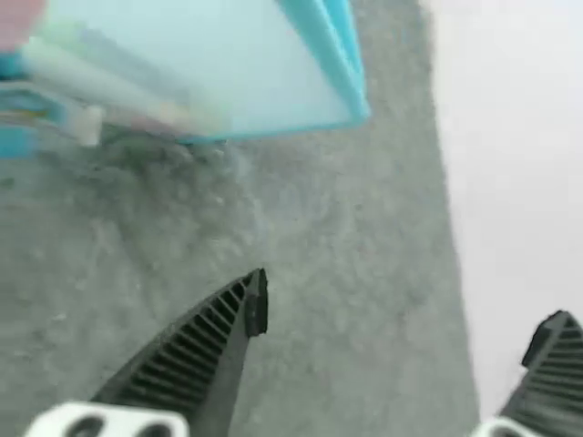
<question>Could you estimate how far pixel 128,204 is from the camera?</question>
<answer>24.2 cm</answer>
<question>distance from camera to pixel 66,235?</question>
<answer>22.1 cm</answer>
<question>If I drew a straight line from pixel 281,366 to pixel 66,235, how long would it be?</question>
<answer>17.8 cm</answer>
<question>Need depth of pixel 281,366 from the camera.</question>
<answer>31.4 cm</answer>
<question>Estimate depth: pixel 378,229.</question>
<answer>39.0 cm</answer>
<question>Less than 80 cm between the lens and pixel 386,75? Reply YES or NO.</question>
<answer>YES</answer>
